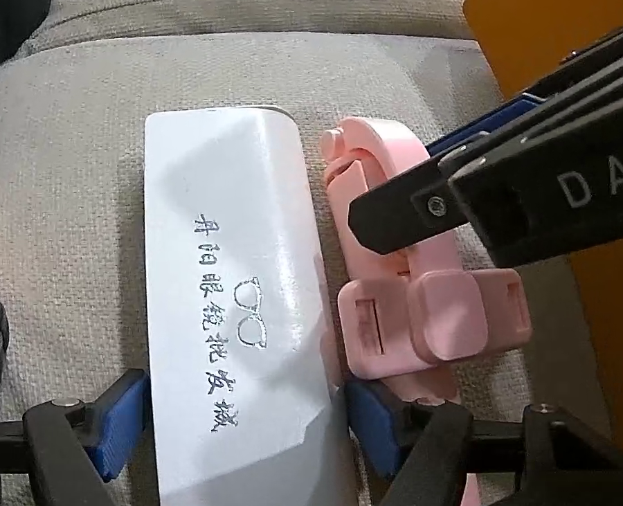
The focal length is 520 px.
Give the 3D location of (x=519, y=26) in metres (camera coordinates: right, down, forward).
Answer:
(0.099, -0.104, 0.214)

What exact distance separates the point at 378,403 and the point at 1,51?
253 mm

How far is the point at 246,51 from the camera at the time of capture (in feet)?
0.806

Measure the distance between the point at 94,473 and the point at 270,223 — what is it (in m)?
0.093

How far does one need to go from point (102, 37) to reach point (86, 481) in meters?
0.249

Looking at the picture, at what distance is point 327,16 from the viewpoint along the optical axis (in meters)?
0.274

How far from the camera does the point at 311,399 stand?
133 millimetres

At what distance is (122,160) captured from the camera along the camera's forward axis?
7.77 inches

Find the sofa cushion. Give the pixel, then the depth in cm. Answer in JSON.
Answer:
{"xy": [68, 141], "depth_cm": 20.0}

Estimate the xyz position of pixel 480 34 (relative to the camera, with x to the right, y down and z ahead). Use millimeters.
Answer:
(90, -113, 246)

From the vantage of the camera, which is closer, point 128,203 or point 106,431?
point 106,431

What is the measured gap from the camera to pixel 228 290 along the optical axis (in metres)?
0.145

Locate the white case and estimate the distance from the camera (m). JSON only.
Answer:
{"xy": [230, 279], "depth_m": 0.146}

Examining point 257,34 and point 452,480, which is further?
point 257,34

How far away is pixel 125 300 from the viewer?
6.65 inches

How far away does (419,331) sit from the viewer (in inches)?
5.31

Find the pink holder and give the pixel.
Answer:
(400,273)

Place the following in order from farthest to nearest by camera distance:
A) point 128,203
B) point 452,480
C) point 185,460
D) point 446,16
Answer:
point 446,16, point 128,203, point 185,460, point 452,480

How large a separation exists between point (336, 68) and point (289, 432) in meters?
0.184

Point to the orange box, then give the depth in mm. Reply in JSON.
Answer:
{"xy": [594, 23], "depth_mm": 169}

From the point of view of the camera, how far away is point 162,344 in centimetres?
13.7
